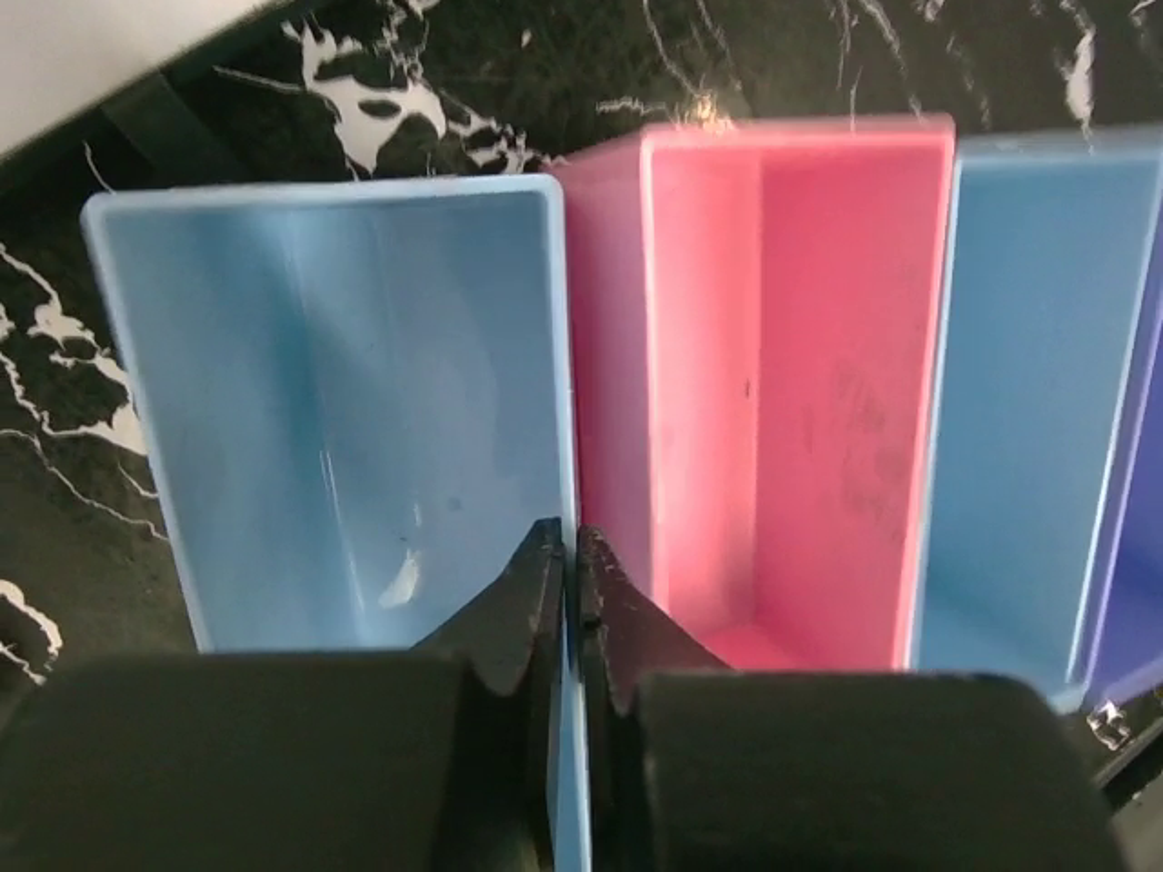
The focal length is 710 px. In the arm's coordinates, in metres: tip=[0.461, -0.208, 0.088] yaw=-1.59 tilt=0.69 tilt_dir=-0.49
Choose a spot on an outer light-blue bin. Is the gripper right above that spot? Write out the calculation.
Outer light-blue bin: at (346, 353)
Going straight down, the gripper lands at: (512, 466)
Offset right in the picture ≈ -0.042 m
Offset up in the picture ≈ 0.031 m
Picture right, in the arm's axes = (cos(yaw), sin(yaw)) = (cos(-1.59), sin(-1.59)) = (-0.019, -1.000)
Picture up, in the arm's axes = (-sin(yaw), cos(yaw)) = (1.000, -0.019)
Move = offset right × picture right + offset up × picture up = -0.042 × (-0.019, -1.000) + 0.031 × (1.000, -0.019) = (0.032, 0.041) m
Target = tip + move = (0.461, -0.208) + (0.032, 0.041) = (0.493, -0.167) m
Length of the move = √(0.032² + 0.041²) = 0.052 m
Lined up (within 0.02 m)? 0.052 ≥ 0.02, so no
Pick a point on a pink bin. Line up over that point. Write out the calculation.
Pink bin: at (756, 295)
Going straight down, the gripper lands at: (512, 466)
Offset right in the picture ≈ 0.081 m
Offset up in the picture ≈ 0.046 m
Picture right, in the arm's axes = (cos(yaw), sin(yaw)) = (cos(-1.59), sin(-1.59)) = (-0.019, -1.000)
Picture up, in the arm's axes = (-sin(yaw), cos(yaw)) = (1.000, -0.019)
Move = offset right × picture right + offset up × picture up = 0.081 × (-0.019, -1.000) + 0.046 × (1.000, -0.019) = (0.044, -0.082) m
Target = tip + move = (0.461, -0.208) + (0.044, -0.082) = (0.505, -0.290) m
Length of the move = √(0.044² + (-0.082)²) = 0.093 m
Lined up before moving (within 0.02 m)? 0.093 ≥ 0.02, so no
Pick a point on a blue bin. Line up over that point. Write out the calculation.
Blue bin: at (1056, 208)
Going straight down, the gripper lands at: (512, 466)
Offset right in the picture ≈ 0.153 m
Offset up in the picture ≈ 0.073 m
Picture right, in the arm's axes = (cos(yaw), sin(yaw)) = (cos(-1.59), sin(-1.59)) = (-0.019, -1.000)
Picture up, in the arm's axes = (-sin(yaw), cos(yaw)) = (1.000, -0.019)
Move = offset right × picture right + offset up × picture up = 0.153 × (-0.019, -1.000) + 0.073 × (1.000, -0.019) = (0.070, -0.154) m
Target = tip + move = (0.461, -0.208) + (0.070, -0.154) = (0.531, -0.362) m
Length of the move = √(0.070² + (-0.154)²) = 0.169 m
Lined up before moving (within 0.02 m)? 0.169 ≥ 0.02, so no
